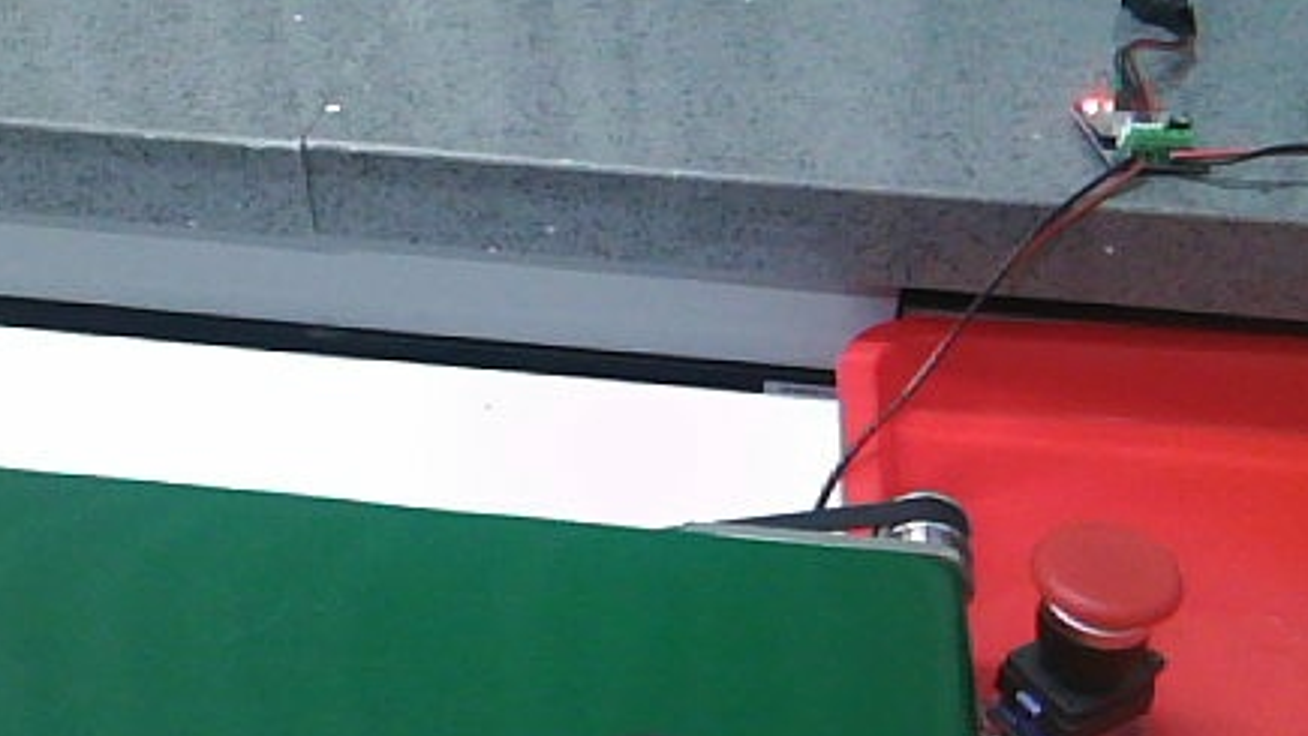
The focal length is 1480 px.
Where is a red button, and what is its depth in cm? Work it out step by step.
Position in the image: (1105, 578)
Endpoints: (1035, 578), (1180, 578)
Size in pixels = 1180 - 1035 = 145 px
Real size ≈ 3.6 cm
Distance from the camera = focal length * real size / size in pixels = 1480 * 3.6 / 145 = 36.7 cm
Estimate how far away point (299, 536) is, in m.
0.404
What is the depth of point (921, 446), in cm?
54.7
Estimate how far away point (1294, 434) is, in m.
0.542
